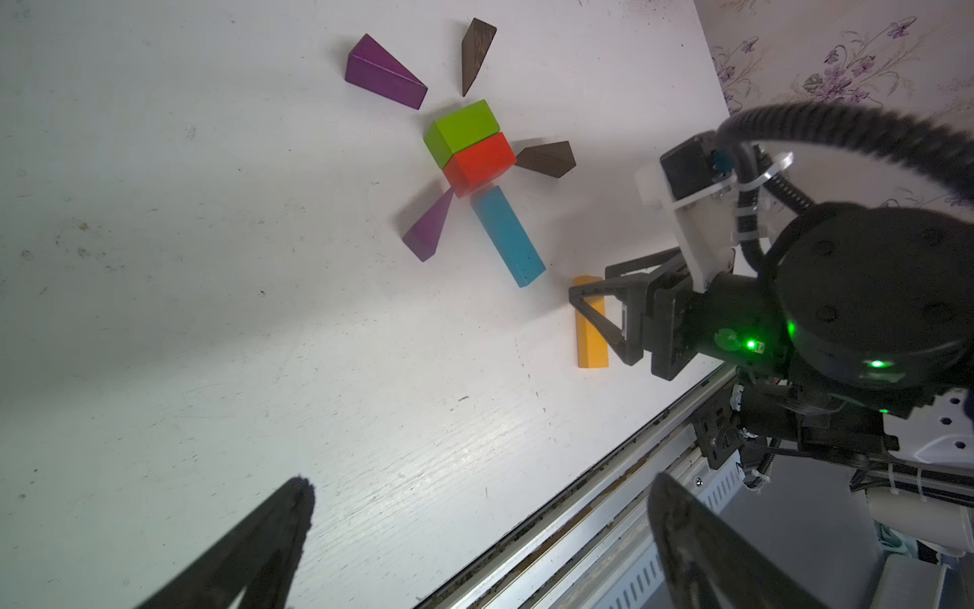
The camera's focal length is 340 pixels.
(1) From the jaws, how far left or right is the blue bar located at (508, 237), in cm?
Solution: 2.6 centimeters to the right.
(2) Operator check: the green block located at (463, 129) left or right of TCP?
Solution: Left.
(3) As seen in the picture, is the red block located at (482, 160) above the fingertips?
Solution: Yes.
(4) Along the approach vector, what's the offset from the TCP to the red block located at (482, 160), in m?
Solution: 0.259 meters.
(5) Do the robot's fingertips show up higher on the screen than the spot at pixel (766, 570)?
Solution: Yes.
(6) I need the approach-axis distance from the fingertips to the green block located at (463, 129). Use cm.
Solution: 26.7 centimeters.
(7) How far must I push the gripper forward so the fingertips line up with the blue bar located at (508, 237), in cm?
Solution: 25.0 centimeters.
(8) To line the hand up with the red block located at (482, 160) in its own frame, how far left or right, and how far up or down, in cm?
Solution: 0.1 centimeters to the right, 5.4 centimeters up.
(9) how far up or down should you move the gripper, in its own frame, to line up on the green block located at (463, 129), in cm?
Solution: 7.7 centimeters up.
